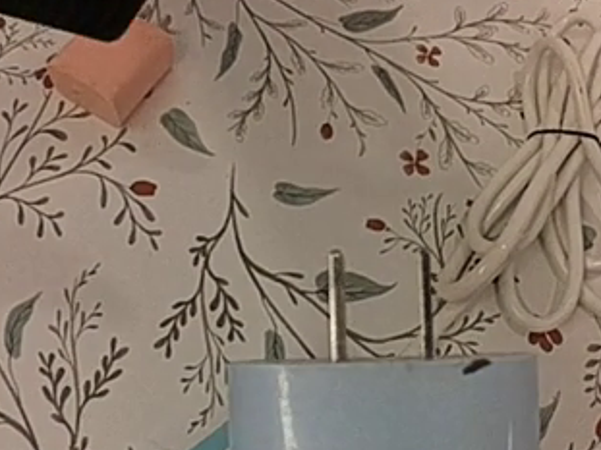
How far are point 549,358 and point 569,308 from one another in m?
0.023

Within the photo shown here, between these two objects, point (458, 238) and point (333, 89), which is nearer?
point (458, 238)

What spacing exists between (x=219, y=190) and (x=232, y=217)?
0.014 m

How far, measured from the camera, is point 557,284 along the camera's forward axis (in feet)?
0.877

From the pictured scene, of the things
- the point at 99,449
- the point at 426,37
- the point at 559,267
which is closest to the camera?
the point at 99,449

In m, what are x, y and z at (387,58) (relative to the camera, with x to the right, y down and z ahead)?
(0.042, -0.081, 0.313)

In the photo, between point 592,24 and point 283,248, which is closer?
point 283,248

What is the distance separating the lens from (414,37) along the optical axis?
0.319m

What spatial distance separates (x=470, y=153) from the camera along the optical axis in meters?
0.293

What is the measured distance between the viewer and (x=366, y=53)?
0.314 meters

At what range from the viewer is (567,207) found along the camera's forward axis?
0.892ft

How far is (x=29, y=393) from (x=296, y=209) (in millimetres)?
134

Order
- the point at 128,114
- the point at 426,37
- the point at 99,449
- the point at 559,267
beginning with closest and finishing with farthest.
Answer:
the point at 99,449 < the point at 559,267 < the point at 128,114 < the point at 426,37

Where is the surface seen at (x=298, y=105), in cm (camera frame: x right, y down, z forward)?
(-0.1, -5.5, 30.0)

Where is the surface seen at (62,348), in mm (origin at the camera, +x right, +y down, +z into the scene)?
(-96, 49, 250)

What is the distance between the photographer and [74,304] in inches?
10.14

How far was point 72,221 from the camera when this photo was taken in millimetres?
272

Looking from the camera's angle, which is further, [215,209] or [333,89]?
[333,89]

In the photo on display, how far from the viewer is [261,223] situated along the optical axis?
275mm

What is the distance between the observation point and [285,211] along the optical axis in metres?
0.278

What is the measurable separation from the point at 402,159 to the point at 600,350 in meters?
0.121

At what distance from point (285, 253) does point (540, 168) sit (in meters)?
0.111

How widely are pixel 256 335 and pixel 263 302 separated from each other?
1.4 centimetres
